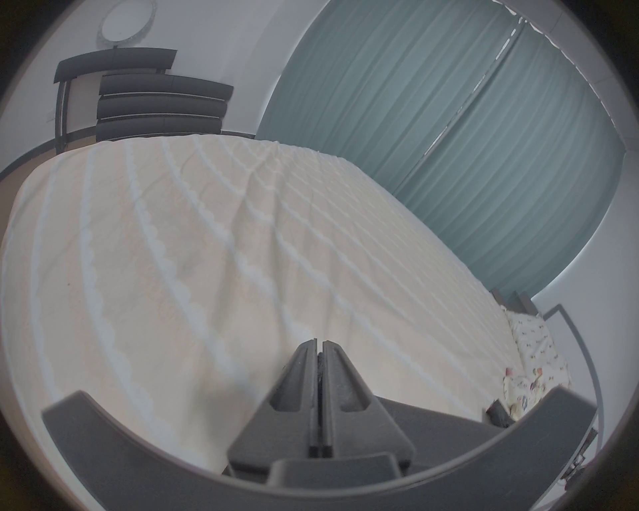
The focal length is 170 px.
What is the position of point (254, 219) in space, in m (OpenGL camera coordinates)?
(-0.096, 0.054, -0.243)

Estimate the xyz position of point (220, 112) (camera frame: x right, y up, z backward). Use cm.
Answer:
(-97.9, 141.9, -125.0)

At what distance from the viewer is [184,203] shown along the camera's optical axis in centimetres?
19.7

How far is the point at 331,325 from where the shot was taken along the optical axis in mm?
192

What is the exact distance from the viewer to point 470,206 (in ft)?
3.537

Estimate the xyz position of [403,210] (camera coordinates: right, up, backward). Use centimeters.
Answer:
(48.4, 26.2, -91.6)

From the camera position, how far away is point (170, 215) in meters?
0.172

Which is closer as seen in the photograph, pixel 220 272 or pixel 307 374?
pixel 307 374

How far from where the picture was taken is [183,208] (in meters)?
0.191

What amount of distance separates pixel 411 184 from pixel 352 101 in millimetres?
955

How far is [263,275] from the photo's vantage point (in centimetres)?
18.1

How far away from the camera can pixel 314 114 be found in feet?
4.866

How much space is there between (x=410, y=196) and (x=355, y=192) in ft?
3.155

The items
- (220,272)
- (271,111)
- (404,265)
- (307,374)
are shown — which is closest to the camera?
(307,374)

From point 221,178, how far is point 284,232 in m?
0.169

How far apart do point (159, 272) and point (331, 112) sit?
1924 mm

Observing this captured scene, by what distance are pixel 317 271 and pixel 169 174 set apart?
294 millimetres

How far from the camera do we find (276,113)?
168.3 centimetres

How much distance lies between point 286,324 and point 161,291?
0.123m

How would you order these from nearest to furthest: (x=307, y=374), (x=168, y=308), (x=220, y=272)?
(x=307, y=374) < (x=168, y=308) < (x=220, y=272)

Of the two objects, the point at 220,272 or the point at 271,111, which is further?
the point at 271,111

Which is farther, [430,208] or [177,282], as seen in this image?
[430,208]

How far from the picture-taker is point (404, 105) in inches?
41.66
